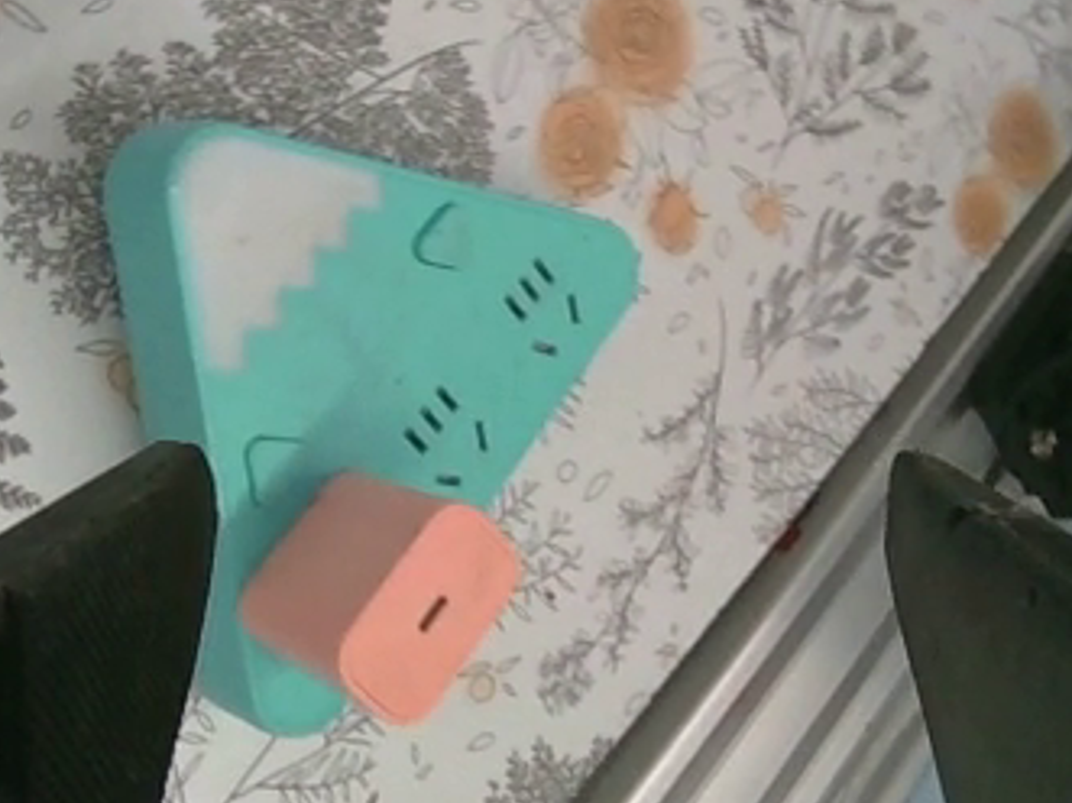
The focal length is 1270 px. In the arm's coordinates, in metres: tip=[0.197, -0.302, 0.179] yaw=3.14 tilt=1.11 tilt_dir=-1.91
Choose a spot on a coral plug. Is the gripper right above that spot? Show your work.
Coral plug: pixel (387, 597)
Going straight down, the gripper lands at: (148, 479)
Gap right in the picture ≈ 0.025 m
Gap up in the picture ≈ -0.023 m
Picture right, in the arm's axes = (cos(yaw), sin(yaw)) = (cos(3.14), sin(3.14)) = (-1.000, 0.002)
Picture up, in the arm's axes = (-sin(yaw), cos(yaw)) = (-0.002, -1.000)
Move = gap right × picture right + gap up × picture up = 0.025 × (-1.000, 0.002) + (-0.023) × (-0.002, -1.000) = (-0.025, 0.023) m
New position = tip + move = (0.197, -0.302) + (-0.025, 0.023) = (0.172, -0.279) m
Distance to move = √((-0.025)² + 0.023²) = 0.034 m
Lined up (within 0.02 m)? 0.034 ≥ 0.02, so no
